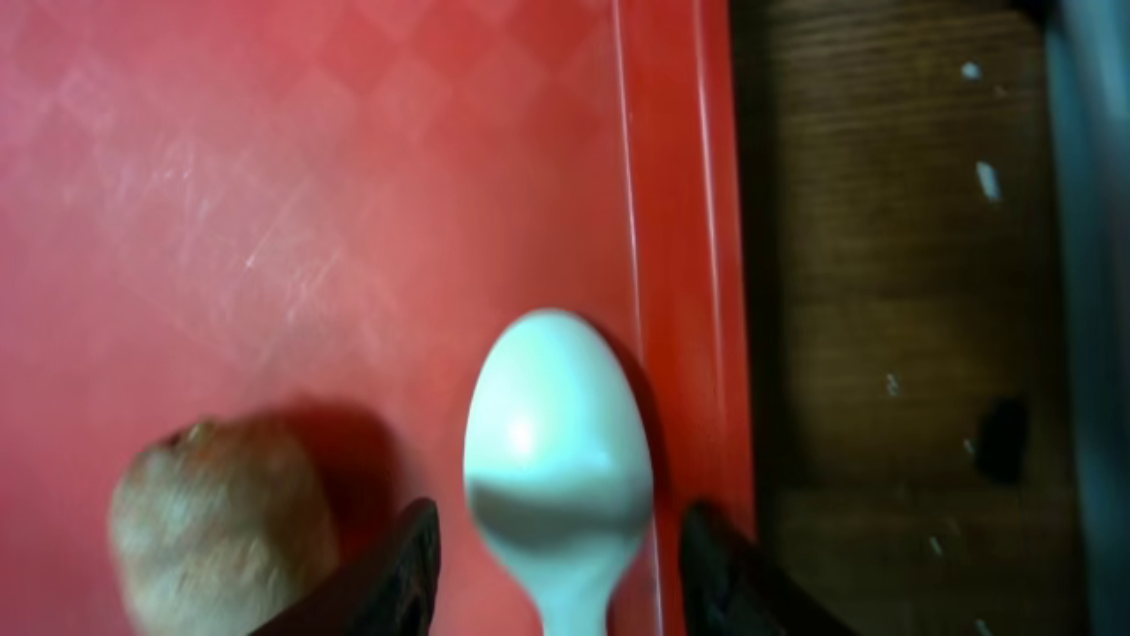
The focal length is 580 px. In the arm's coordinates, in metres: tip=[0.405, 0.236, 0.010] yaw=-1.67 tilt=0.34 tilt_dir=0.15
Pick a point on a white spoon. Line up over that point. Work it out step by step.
White spoon: pixel (557, 433)
Where the gripper would land: (560, 516)
Gap right in the picture ~ 0.000 m
Gap up in the picture ~ 0.015 m
Picture right, in the arm's axes = (cos(yaw), sin(yaw)) = (cos(-1.67), sin(-1.67)) = (-0.099, -0.995)
Picture up, in the arm's axes = (-sin(yaw), cos(yaw)) = (0.995, -0.099)
Move = gap right * picture right + gap up * picture up = 0.000 * (-0.099, -0.995) + 0.015 * (0.995, -0.099) = (0.015, -0.001) m
New position = tip + move = (0.405, 0.236) + (0.015, -0.001) = (0.420, 0.235) m
Length of the move = sqrt(0.015**2 + (-0.001)**2) = 0.015 m
Lined up before moving (within 0.02 m)? 0.015 < 0.02, so yes
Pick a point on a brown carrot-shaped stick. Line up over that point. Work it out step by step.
Brown carrot-shaped stick: pixel (221, 520)
Where the gripper would land: (560, 516)
Gap right in the picture ~ -0.050 m
Gap up in the picture ~ 0.005 m
Picture right, in the arm's axes = (cos(yaw), sin(yaw)) = (cos(-1.67), sin(-1.67)) = (-0.099, -0.995)
Picture up, in the arm's axes = (-sin(yaw), cos(yaw)) = (0.995, -0.099)
Move = gap right * picture right + gap up * picture up = -0.050 * (-0.099, -0.995) + 0.005 * (0.995, -0.099) = (0.010, 0.049) m
New position = tip + move = (0.405, 0.236) + (0.010, 0.049) = (0.415, 0.285) m
Length of the move = sqrt(0.010**2 + 0.049**2) = 0.050 m
Lined up before moving (within 0.02 m)? 0.050 >= 0.02, so no
